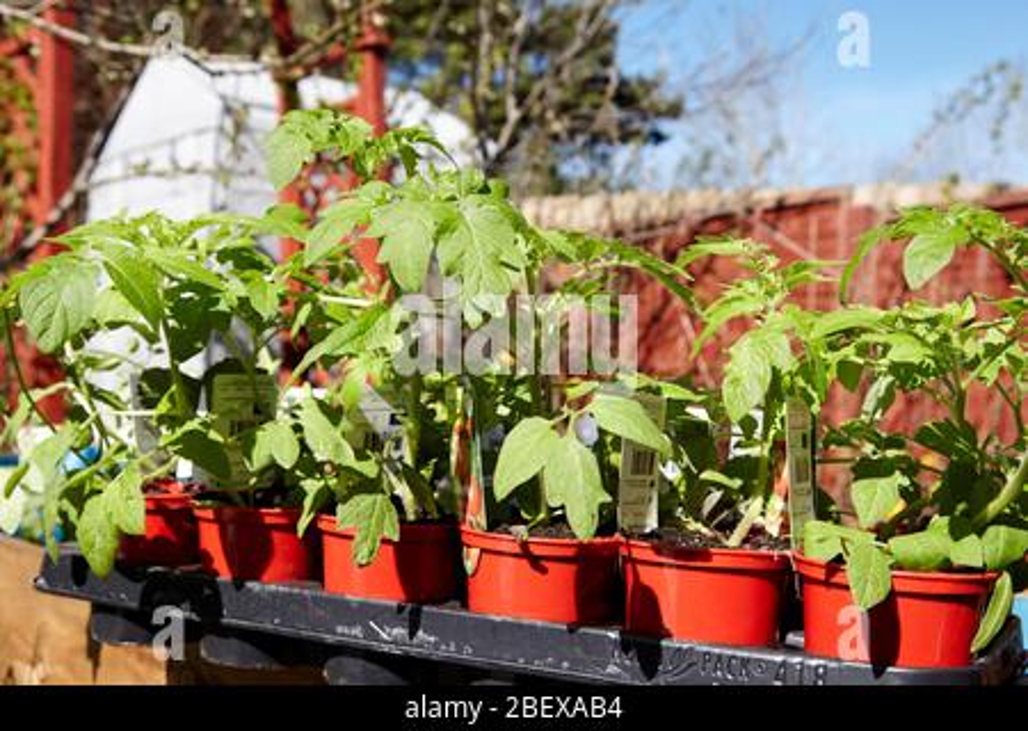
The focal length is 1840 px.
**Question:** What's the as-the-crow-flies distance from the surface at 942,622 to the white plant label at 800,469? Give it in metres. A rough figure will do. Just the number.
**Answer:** 0.11

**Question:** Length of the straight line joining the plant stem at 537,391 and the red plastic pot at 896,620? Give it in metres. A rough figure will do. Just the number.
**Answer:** 0.23

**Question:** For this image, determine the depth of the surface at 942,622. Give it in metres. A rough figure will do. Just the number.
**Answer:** 0.85

